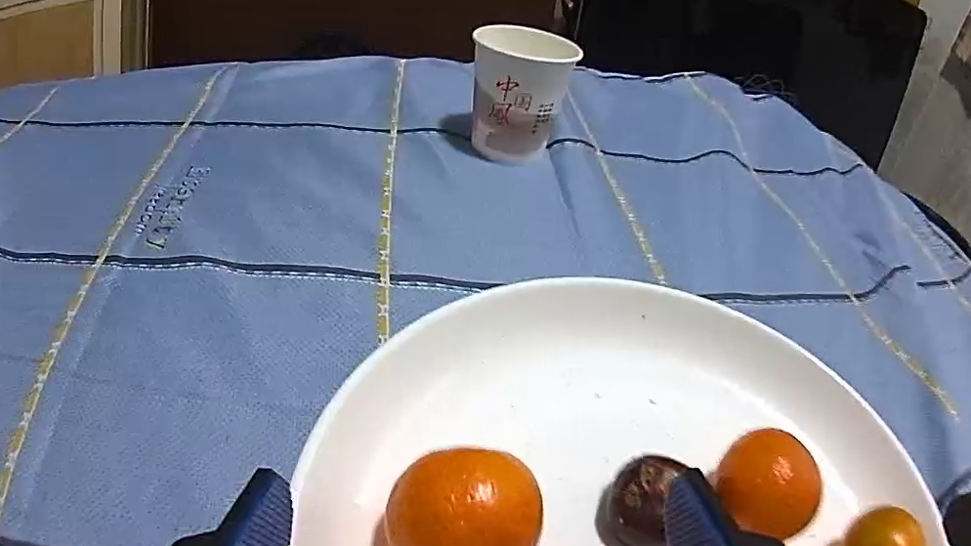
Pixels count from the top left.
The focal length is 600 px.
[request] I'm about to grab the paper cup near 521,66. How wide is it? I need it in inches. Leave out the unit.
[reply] 2.3
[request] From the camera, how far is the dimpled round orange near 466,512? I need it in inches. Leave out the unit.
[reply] 6.2
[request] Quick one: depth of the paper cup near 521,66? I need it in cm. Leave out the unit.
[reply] 34.6
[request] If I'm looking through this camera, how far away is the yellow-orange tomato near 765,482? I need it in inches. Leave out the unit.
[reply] 7.4
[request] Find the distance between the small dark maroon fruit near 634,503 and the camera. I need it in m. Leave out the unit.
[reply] 0.194
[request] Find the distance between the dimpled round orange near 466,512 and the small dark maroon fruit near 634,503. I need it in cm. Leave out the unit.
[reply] 6.9
